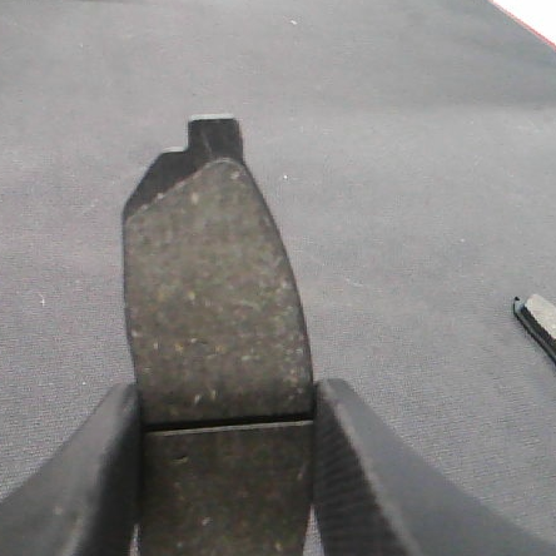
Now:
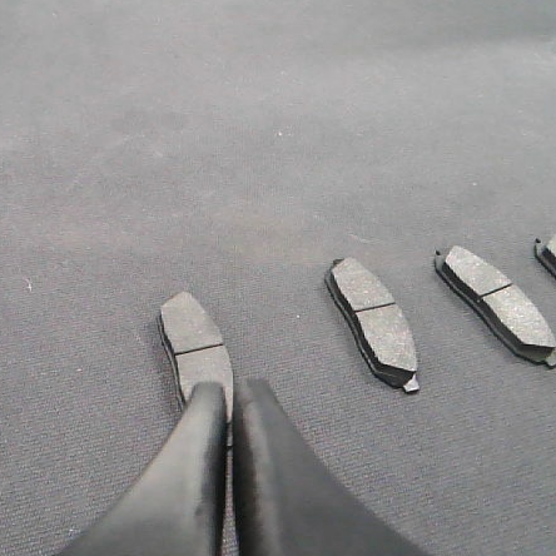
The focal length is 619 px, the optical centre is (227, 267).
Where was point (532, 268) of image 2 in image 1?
[510, 324]
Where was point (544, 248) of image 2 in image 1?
[522, 306]
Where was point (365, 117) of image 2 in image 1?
[365, 168]
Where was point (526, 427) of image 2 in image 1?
[493, 471]
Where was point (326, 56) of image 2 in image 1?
[333, 107]
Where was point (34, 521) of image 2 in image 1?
hidden
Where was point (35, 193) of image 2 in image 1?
[53, 214]
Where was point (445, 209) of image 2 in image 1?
[433, 261]
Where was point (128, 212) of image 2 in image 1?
hidden
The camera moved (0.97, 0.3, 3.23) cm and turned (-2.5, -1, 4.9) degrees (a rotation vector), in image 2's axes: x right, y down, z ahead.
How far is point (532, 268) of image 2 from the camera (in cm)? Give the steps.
Same point in image 1: (510, 324)
Lens distortion: small
Without the rotation = (510, 324) rotated by (2.5, 1, -4.9) degrees = (525, 272)
Parallax in x = 525 − 532 = -7 px, too small to triangulate
Estimated depth ≈ 48.1 cm
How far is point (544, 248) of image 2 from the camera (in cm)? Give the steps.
Same point in image 1: (522, 306)
Lens distortion: small
Without the rotation = (522, 306) rotated by (2.5, 1, -4.9) degrees = (536, 253)
Parallax in x = 536 − 544 = -8 px, too small to triangulate
Estimated depth ≈ 48.3 cm
